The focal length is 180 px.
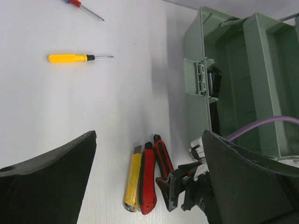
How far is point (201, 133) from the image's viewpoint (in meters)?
0.440

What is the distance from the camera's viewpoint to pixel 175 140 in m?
0.491

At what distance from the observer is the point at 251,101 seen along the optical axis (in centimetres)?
52.9

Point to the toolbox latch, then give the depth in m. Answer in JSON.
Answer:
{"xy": [201, 76], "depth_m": 0.447}

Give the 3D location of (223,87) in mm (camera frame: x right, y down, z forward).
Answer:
(235, -84, 590)

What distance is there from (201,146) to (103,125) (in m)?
0.233

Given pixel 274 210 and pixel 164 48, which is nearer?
pixel 274 210

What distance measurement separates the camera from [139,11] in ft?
1.777

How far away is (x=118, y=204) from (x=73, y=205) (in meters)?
0.329

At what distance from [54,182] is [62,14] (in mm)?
487

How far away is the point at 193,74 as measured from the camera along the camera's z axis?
447 mm

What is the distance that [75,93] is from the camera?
416 millimetres

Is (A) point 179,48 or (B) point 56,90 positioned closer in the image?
(B) point 56,90

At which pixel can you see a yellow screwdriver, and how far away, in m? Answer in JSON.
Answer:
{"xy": [75, 58], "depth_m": 0.419}

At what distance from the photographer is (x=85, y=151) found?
0.410ft

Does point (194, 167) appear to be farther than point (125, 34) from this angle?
No

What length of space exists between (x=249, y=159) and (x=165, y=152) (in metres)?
0.370

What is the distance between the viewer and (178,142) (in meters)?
0.493

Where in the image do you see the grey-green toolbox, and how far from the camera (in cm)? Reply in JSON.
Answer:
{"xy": [224, 84], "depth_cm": 59.5}

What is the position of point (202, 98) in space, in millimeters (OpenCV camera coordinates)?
(125, -37, 438)
